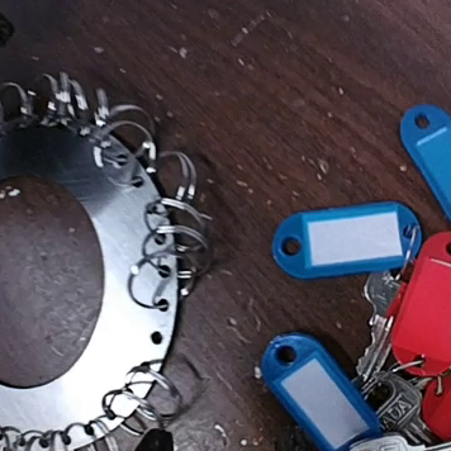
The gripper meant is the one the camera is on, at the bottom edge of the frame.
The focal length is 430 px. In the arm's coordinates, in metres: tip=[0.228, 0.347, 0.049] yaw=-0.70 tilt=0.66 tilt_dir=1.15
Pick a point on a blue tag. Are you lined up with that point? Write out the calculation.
Blue tag: pixel (322, 400)
Where the gripper would land if lowered straight down: (250, 410)
Offset right in the image: about 0.024 m
Offset up in the image: about 0.004 m
Image right, in the arm's axes = (cos(yaw), sin(yaw)) = (cos(-0.70), sin(-0.70)) = (0.765, -0.644)
Image up, in the arm's axes = (-sin(yaw), cos(yaw)) = (0.644, 0.765)
Move = offset right * image right + offset up * image up = 0.024 * (0.765, -0.644) + 0.004 * (0.644, 0.765) = (0.021, -0.012) m
New position = tip + move = (0.228, 0.347) + (0.021, -0.012) = (0.249, 0.335) m
Length of the move = sqrt(0.021^2 + (-0.012)^2) = 0.024 m
Lined up (within 0.02 m)? 0.024 >= 0.02, so no
